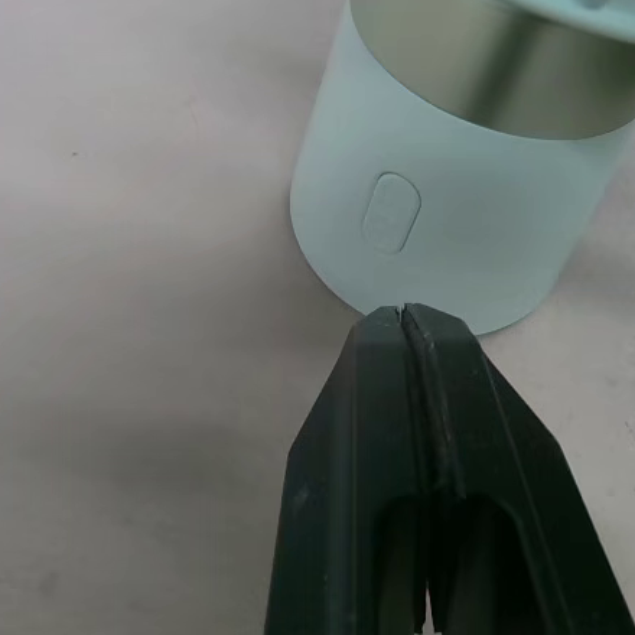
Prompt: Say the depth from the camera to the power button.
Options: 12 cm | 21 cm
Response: 12 cm

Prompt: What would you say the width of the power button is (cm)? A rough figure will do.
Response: 1 cm

